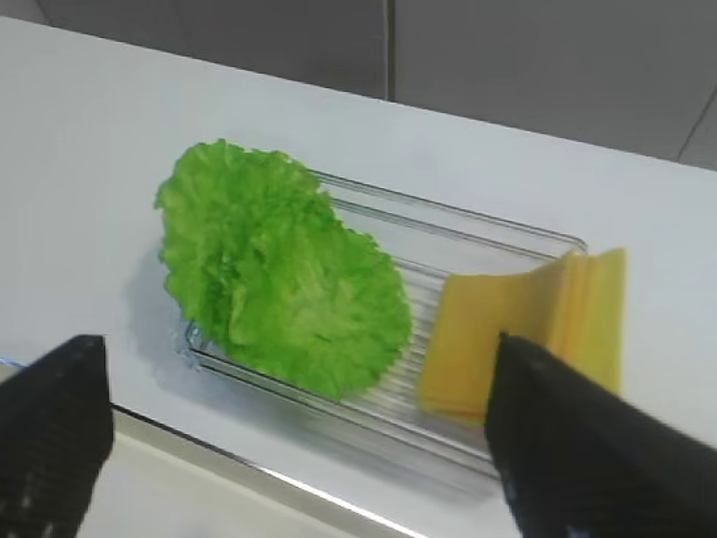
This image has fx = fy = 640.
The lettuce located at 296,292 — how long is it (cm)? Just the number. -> 16.6
